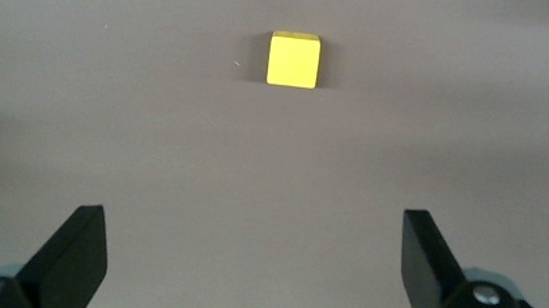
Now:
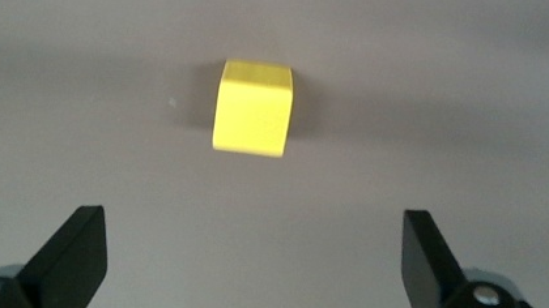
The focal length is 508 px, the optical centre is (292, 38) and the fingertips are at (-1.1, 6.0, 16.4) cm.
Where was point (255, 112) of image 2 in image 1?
[295, 57]
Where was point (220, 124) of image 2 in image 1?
[271, 67]
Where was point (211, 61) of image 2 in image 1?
[263, 32]
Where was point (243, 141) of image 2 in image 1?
[287, 80]
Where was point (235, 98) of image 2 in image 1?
[282, 47]
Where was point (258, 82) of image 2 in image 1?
[296, 38]
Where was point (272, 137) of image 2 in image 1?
[307, 75]
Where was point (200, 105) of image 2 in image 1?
[256, 62]
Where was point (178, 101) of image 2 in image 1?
[240, 60]
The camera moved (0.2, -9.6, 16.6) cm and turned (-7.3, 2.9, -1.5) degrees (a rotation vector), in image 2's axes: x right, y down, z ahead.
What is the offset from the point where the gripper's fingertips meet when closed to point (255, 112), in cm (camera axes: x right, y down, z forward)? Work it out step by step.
In image 1: (295, 57)
Lens distortion: small
Without the rotation = (295, 57) rotated by (7.3, -2.9, 1.5) degrees = (270, -8)
Parallax in y = -8 - 112 = -120 px
Pixels from centre = -8 - 38 = -46 px
Depth = (focal length × move down - pixels from centre × move ahead) / parallax = (508 × (-9.6) - (-46) × 16.6) / (-120) = (-4876.8 - (-763.6)) / (-120) = -4113.2 / (-120) = 34.3 cm
Right of the camera = (x - centre x) × depth / focal length = (255 - 292) × 34.3 / 508 = -2.5 cm
Down from the camera = (y - centre y) × depth / focal length = (112 - 38) × 34.3 / 508 = 5.0 cm
Offset = (right, down, depth) - fingertips = (-2.5, 5.0, 34.3) - (-1.1, 6.0, 16.4) = (-1.4, -1.0, 17.9) cm
Between the fingers? no
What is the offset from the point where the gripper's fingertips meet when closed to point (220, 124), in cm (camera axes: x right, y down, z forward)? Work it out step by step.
In image 1: (271, 67)
Lens distortion: small
Without the rotation = (271, 67) rotated by (7.3, -2.9, 1.5) degrees = (245, 1)
Parallax in y = 1 - 124 = -123 px
Pixels from centre = 1 - 38 = -37 px
Depth = (focal length × move down - pixels from centre × move ahead) / parallax = (508 × (-9.6) - (-37) × 16.6) / (-123) = (-4876.8 - (-614.2)) / (-123) = -4262.6 / (-123) = 34.7 cm
Right of the camera = (x - centre x) × depth / focal length = (220 - 292) × 34.7 / 508 = -4.9 cm
Down from the camera = (y - centre y) × depth / focal length = (124 - 38) × 34.7 / 508 = 5.9 cm
Offset = (right, down, depth) - fingertips = (-4.9, 5.9, 34.7) - (-1.1, 6.0, 16.4) = (-3.8, -0.1, 18.3) cm
Between the fingers? no
